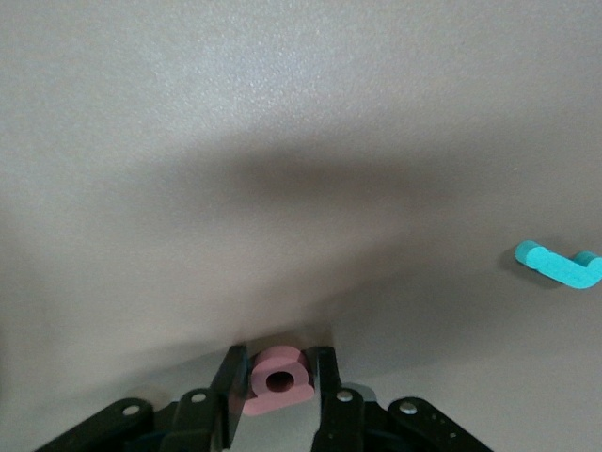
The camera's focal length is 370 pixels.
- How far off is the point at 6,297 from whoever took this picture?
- around 5.7 in
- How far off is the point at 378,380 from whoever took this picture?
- around 6.2 in
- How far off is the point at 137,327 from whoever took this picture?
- around 5.9 in
